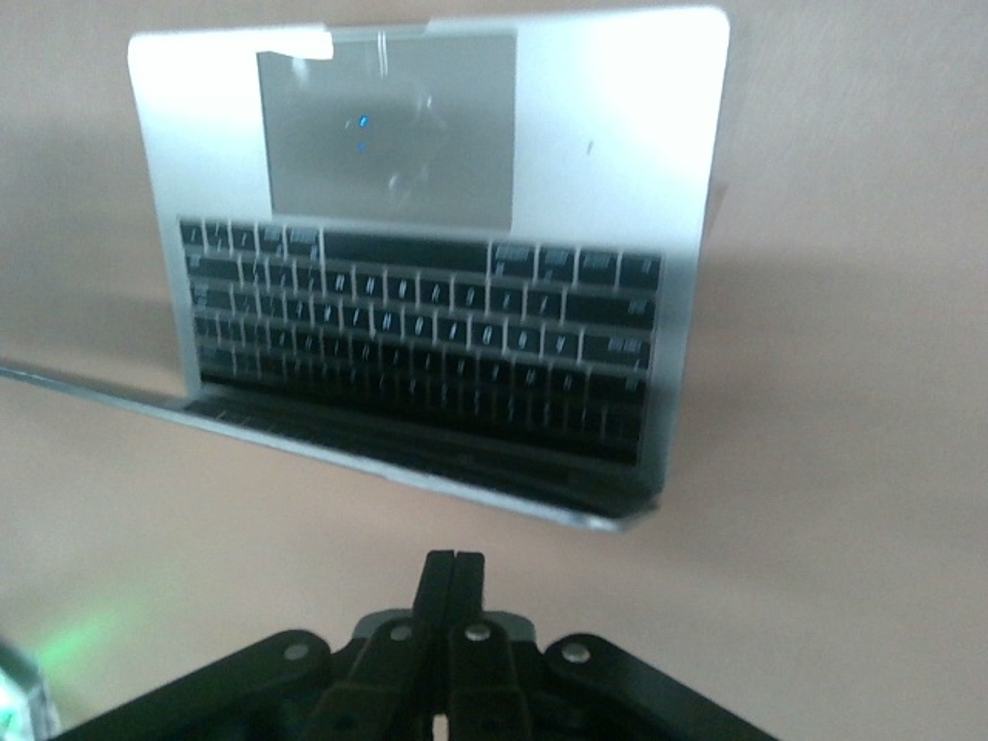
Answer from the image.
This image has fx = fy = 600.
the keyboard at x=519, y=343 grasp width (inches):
4
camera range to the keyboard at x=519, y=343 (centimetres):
29
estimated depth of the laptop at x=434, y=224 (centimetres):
28
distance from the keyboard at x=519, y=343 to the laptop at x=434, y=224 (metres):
0.07
